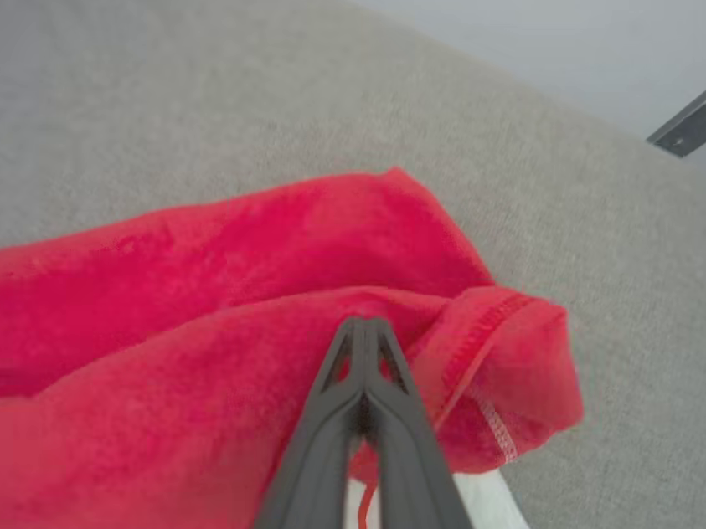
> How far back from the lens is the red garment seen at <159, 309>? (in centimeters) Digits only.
18.4
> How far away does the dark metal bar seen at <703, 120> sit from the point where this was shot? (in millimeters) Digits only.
490
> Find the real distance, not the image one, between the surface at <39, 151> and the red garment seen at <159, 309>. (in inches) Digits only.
5.1
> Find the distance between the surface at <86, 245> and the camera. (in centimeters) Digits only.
18.5
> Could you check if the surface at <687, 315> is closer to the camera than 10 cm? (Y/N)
N
